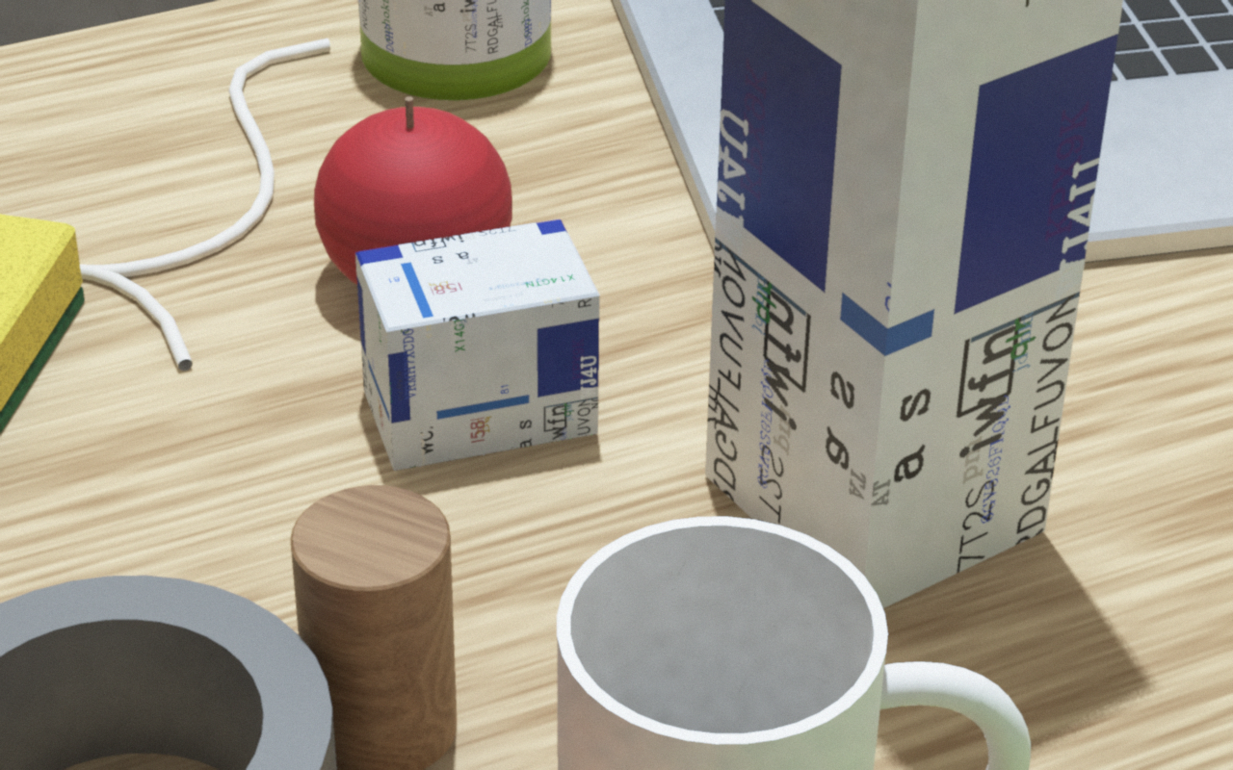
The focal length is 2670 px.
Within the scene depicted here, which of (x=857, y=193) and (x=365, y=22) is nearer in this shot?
(x=857, y=193)

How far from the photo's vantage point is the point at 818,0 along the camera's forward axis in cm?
65.7

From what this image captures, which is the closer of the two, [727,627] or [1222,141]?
[727,627]

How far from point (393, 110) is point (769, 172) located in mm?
183

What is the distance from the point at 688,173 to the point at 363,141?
128 millimetres

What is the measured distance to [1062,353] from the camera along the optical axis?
73.1 cm

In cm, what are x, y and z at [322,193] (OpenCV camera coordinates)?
(-9.2, -6.0, 83.6)

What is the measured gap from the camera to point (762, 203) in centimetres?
71.2

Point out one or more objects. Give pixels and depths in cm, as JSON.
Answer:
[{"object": "box", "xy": [479, 343], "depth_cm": 77.2}]

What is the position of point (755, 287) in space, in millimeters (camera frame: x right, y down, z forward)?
(38, -27, 730)

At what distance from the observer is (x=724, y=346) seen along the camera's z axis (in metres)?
0.755

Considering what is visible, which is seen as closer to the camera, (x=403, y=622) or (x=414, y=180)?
(x=403, y=622)

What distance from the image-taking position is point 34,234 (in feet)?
2.737

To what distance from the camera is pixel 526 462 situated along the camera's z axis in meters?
0.797

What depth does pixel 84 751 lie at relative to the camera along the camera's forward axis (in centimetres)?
69.6

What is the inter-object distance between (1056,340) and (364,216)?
223mm

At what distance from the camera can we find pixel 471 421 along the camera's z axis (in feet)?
2.589

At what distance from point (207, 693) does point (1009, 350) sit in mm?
230
